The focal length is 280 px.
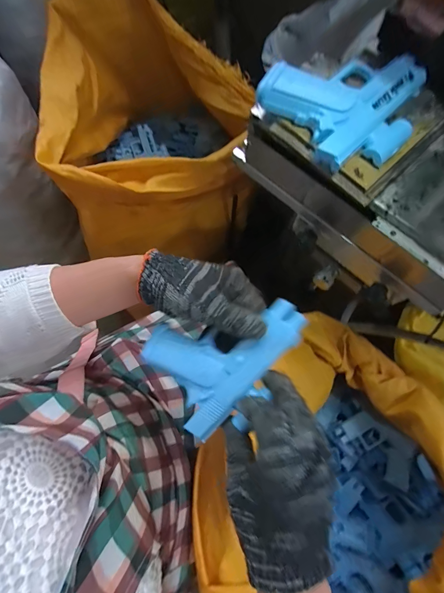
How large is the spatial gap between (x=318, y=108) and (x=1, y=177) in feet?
2.367

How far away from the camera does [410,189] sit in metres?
0.256

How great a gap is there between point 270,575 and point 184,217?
1.861 feet

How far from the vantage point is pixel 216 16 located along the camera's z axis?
96.7 centimetres

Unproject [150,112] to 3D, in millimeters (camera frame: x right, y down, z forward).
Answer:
(-204, -527, 812)

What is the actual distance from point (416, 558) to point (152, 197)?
0.748m

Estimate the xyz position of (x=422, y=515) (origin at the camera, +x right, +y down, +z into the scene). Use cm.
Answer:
(35.8, 39.2, 50.7)

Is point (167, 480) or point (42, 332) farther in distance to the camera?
point (167, 480)

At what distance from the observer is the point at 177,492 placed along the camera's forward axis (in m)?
0.350

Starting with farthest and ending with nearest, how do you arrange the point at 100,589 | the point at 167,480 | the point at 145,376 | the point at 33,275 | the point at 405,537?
1. the point at 405,537
2. the point at 145,376
3. the point at 167,480
4. the point at 33,275
5. the point at 100,589

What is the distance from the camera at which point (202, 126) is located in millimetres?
823

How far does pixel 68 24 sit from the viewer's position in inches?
22.53

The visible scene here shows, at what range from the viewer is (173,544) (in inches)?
12.90

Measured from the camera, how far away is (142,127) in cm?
72.8

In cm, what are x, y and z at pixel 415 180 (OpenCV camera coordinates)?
(17.5, -10.5, 25.7)

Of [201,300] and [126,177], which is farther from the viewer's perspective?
[126,177]

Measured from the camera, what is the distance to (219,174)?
0.468m

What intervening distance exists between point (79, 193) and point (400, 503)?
816mm

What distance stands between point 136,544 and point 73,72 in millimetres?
739

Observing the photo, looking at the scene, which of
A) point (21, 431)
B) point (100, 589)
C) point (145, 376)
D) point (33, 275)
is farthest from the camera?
point (145, 376)

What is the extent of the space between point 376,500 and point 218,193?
0.658m

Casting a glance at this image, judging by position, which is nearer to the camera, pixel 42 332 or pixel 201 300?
pixel 201 300

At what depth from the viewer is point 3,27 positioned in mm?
640
